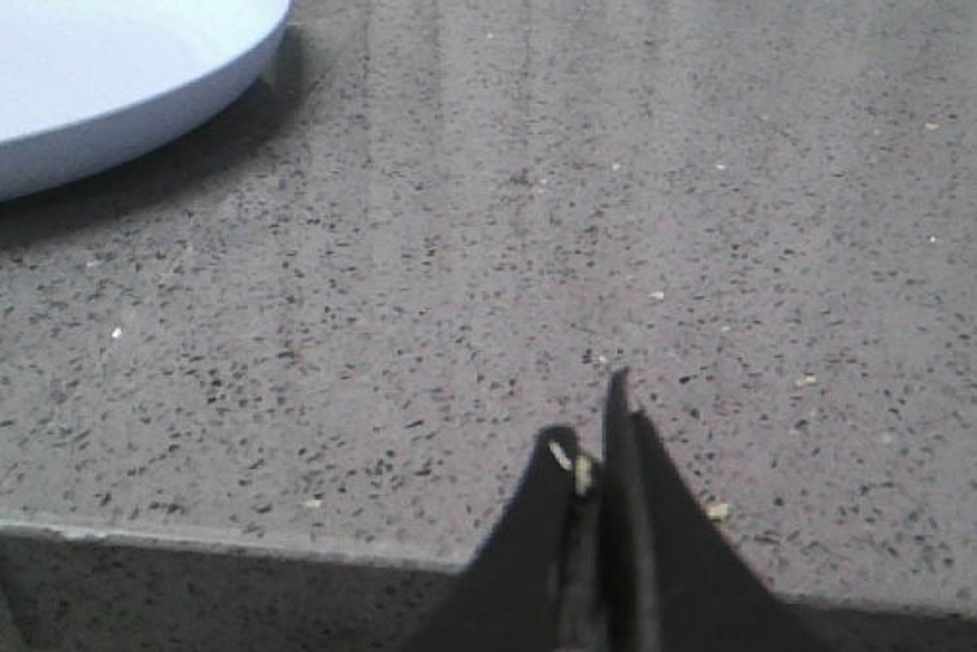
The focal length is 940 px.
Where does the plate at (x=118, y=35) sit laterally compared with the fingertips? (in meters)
0.19 meters left

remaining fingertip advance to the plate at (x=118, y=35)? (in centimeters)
28 centimeters

